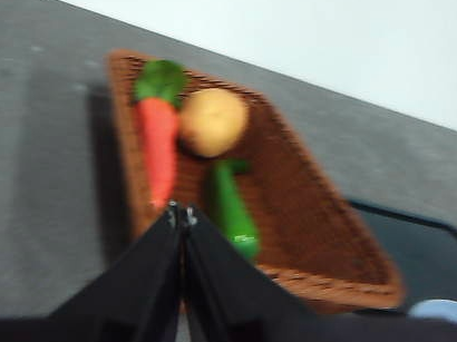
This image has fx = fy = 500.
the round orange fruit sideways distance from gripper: right by 28 millimeters
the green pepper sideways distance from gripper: right by 37 millimeters
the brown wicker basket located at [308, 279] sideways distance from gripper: right by 77 millimeters
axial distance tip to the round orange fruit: 314 millimeters
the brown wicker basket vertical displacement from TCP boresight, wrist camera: down by 128 millimeters
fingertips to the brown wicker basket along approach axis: 141 millimeters
